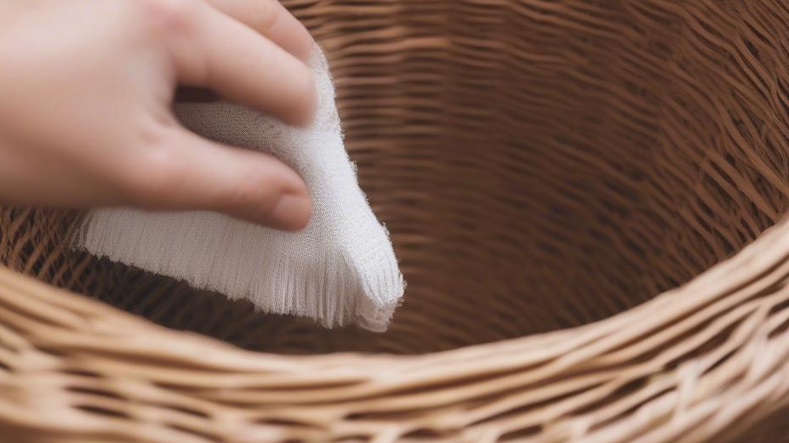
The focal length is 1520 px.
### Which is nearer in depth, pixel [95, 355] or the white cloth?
Pixel [95, 355]

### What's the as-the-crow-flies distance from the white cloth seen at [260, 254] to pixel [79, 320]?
~16.4 cm

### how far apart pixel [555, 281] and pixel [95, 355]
~36.3 cm

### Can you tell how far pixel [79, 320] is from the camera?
~41.7 cm

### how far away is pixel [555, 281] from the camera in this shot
~73.0 cm

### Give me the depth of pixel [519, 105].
~71.4 cm

